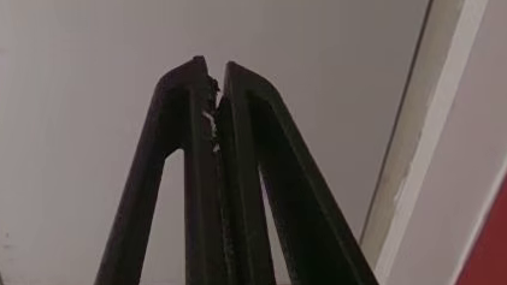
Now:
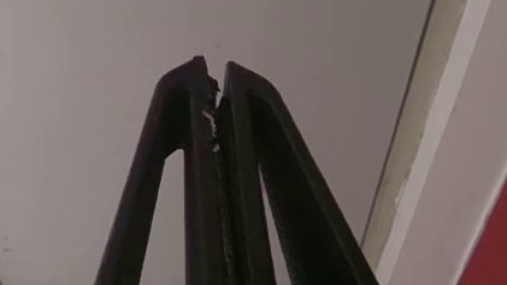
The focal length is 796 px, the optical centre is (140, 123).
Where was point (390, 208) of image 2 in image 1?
[389, 206]
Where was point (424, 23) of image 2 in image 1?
[423, 19]
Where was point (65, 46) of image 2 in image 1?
[66, 42]
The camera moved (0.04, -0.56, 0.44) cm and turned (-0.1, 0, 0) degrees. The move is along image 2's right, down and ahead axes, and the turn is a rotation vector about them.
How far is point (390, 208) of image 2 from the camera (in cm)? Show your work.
Match in image 1: (389, 206)
Lens distortion: small
Corrected for the turn = (389, 206) rotated by (0.1, 0, 0) degrees = (389, 205)
Disparity in y = 205 − 208 = -3 px, too small to triangulate
Depth by eye ≈ 96.9 cm
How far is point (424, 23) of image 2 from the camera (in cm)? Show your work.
Match in image 1: (423, 19)
Lens distortion: small
Corrected for the turn = (423, 19) rotated by (0.1, 0, 0) degrees = (423, 18)
Disparity in y = 18 − 23 = -5 px, too small to triangulate
Depth by eye ≈ 76.2 cm
